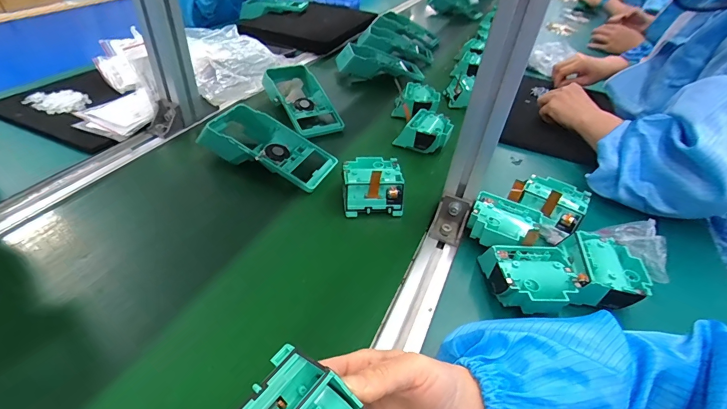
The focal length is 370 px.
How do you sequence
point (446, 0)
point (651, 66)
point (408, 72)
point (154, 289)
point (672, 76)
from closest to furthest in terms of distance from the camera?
point (154, 289) < point (672, 76) < point (651, 66) < point (408, 72) < point (446, 0)

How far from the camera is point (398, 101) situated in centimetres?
69.5

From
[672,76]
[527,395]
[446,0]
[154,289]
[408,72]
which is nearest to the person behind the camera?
[527,395]

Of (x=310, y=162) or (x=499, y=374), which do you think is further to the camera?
(x=310, y=162)

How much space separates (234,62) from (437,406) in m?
0.68

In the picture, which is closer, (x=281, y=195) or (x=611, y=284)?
(x=611, y=284)

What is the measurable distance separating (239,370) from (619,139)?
1.862ft

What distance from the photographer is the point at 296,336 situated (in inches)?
18.21

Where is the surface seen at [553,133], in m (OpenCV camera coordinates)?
(0.326, -0.122, 0.630)

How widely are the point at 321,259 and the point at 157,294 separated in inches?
7.66

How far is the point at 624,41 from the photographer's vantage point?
3.733ft

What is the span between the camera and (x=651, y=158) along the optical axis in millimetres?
447

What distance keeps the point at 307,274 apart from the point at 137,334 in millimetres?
199

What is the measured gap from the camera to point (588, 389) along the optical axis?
23.1 centimetres

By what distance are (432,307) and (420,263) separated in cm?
5.7

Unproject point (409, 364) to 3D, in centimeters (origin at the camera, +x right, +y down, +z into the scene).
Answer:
(2.7, 9.3, 21.3)

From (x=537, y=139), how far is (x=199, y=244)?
0.57 meters

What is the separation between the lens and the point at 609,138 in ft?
1.62

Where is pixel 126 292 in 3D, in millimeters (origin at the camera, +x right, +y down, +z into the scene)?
(-267, 99, 414)

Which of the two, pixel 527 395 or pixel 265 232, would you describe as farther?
pixel 265 232

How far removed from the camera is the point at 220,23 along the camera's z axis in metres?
1.07

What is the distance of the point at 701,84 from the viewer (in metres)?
0.43

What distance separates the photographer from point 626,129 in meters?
0.48
